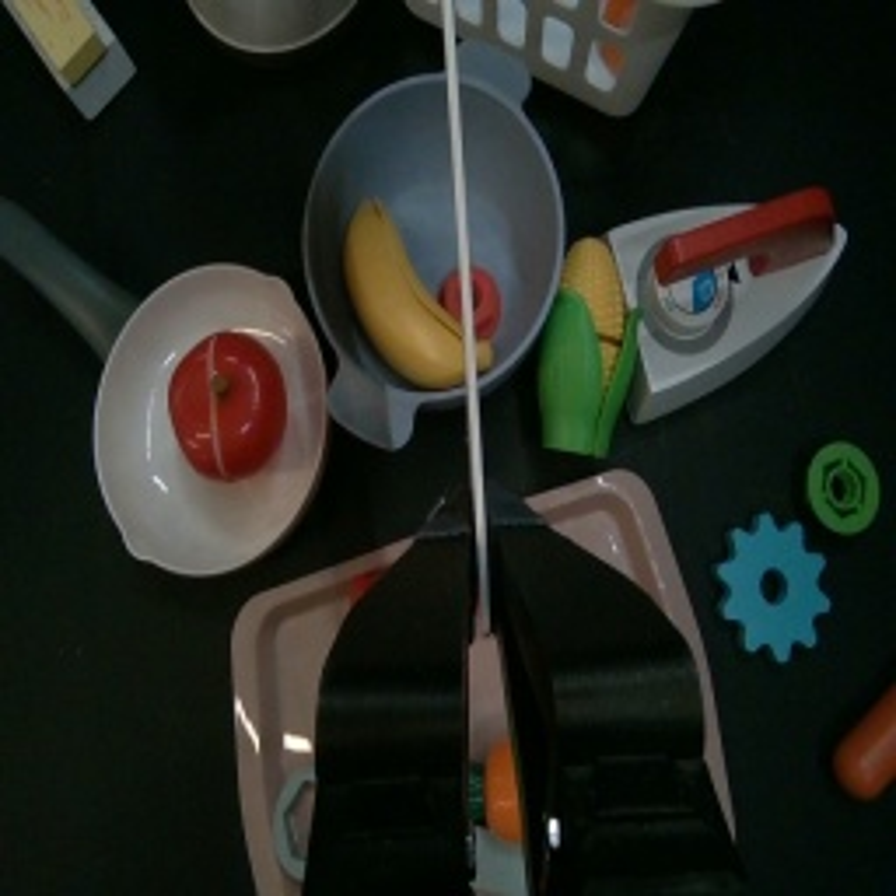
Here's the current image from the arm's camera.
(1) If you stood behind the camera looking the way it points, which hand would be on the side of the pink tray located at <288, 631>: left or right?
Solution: left
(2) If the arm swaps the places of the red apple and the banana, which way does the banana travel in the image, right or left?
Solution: left
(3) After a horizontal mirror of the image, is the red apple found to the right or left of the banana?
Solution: right
